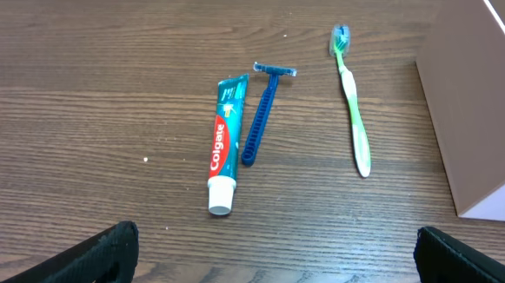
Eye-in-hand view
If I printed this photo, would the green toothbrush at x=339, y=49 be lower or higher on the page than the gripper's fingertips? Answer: higher
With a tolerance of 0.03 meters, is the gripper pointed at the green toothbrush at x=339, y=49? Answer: no
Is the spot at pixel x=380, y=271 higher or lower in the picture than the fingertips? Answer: lower
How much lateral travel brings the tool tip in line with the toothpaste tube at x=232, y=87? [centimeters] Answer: 4.4 centimeters to the left
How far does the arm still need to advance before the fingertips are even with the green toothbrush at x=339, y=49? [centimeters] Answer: around 25.1 centimeters
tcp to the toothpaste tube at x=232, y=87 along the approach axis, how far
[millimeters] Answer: around 191 millimeters
